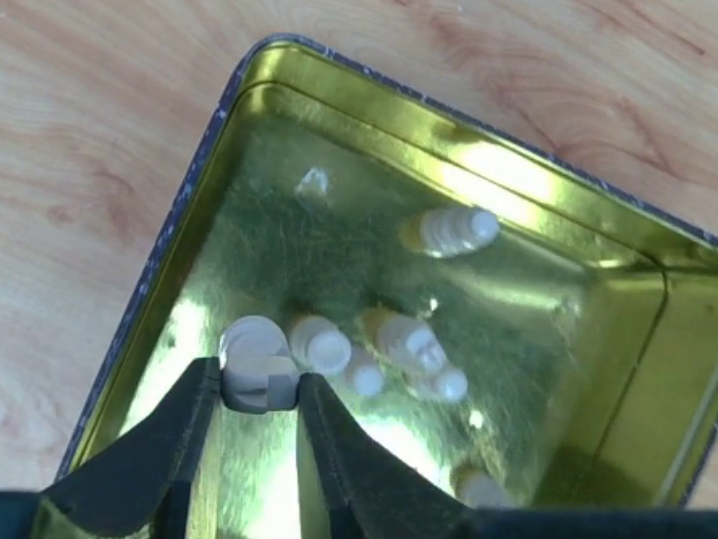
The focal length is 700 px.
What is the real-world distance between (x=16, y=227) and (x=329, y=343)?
0.114m

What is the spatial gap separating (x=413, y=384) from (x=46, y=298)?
5.12 inches

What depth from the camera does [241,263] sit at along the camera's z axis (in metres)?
0.242

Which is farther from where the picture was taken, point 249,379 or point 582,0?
point 582,0

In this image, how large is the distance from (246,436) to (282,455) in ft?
0.048

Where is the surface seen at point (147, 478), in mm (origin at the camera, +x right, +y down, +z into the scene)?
(-26, 25, 82)

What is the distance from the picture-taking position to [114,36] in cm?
23.2

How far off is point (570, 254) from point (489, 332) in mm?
41

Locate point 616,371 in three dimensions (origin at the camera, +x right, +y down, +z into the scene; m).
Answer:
(0.093, 0.038, 0.269)

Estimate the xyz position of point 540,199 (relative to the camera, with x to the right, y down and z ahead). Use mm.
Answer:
(62, -24, 254)

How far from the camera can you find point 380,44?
0.251m

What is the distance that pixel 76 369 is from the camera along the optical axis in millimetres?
230

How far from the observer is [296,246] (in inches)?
9.67

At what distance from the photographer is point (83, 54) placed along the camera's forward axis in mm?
230

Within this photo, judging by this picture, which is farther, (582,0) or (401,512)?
(582,0)

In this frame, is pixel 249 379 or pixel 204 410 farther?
pixel 249 379

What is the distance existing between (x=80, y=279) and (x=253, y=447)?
0.085 m

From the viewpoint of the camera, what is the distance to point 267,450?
244mm

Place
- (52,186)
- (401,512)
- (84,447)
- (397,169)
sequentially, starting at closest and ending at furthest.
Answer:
(401,512) → (84,447) → (52,186) → (397,169)

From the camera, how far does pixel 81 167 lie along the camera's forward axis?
230 millimetres

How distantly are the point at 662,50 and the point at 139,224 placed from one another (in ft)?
0.650

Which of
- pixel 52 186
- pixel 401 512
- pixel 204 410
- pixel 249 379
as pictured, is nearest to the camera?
pixel 401 512

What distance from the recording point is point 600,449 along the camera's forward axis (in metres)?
0.265
